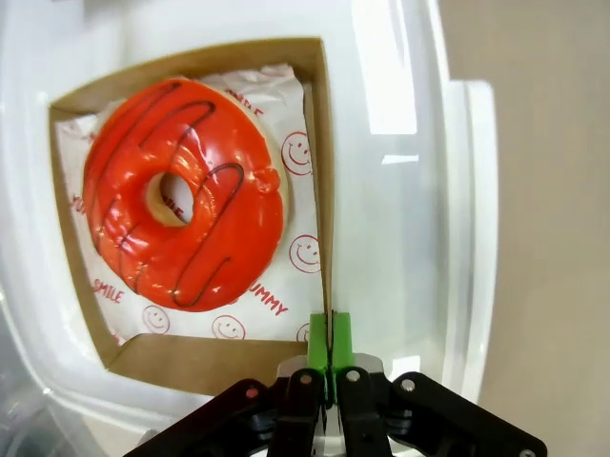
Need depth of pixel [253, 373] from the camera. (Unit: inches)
6.1 inches

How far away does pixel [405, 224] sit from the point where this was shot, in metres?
0.143 metres

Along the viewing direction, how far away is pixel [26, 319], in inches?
7.7 inches

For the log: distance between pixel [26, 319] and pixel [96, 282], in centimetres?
11.4 centimetres

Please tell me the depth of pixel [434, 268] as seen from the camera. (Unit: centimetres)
14.4 centimetres

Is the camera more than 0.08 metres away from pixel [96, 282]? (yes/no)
yes

